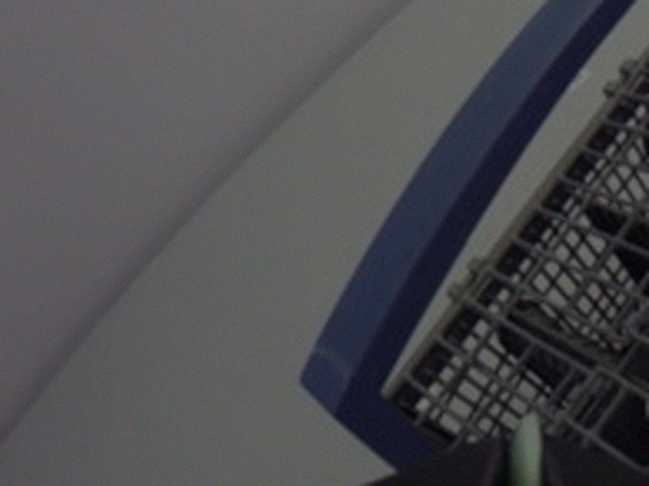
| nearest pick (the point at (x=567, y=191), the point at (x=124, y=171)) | the point at (x=567, y=191) |
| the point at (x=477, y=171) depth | 15.0 cm |
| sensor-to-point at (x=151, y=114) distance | 68.2 cm |
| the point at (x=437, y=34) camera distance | 62.0 cm |
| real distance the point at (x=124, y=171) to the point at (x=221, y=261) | 14.3 cm |
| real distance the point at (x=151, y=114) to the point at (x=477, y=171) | 57.6 cm |
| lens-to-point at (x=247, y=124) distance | 72.0 cm |
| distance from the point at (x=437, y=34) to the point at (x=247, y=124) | 20.5 cm |
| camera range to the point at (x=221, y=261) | 64.3 cm |
